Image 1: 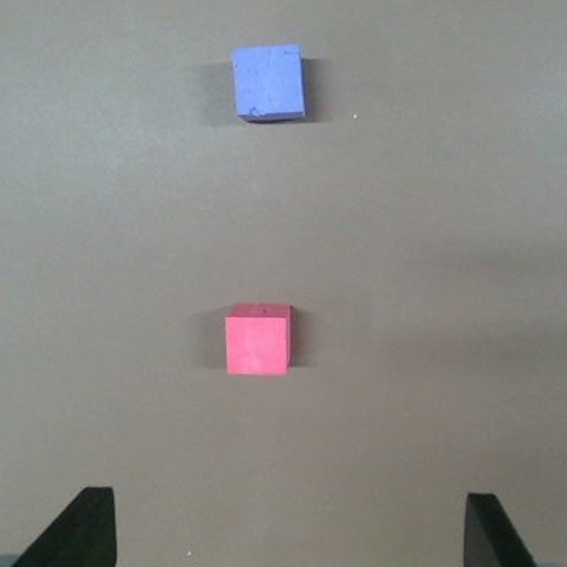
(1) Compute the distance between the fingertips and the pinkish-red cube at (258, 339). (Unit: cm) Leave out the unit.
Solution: 42.8
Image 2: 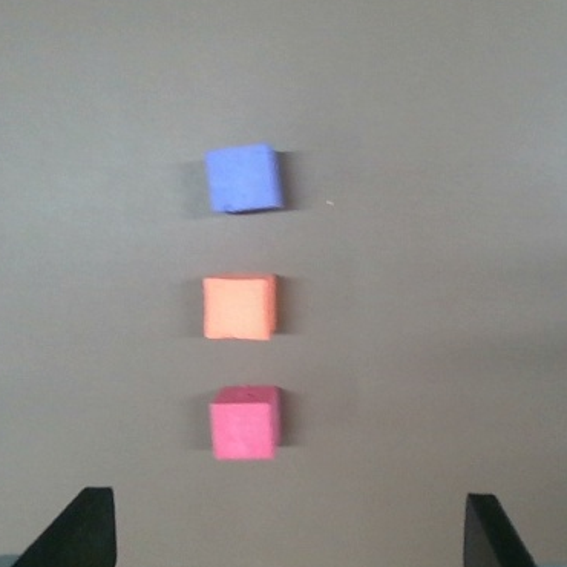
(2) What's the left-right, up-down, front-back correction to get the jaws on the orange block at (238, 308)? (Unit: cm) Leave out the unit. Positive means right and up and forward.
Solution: (-7.8, 2.0, 41.6)
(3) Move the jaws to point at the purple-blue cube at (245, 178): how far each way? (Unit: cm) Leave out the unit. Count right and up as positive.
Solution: (-6.8, 14.4)
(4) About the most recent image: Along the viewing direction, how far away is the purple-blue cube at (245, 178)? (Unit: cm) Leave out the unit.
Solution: 56.4
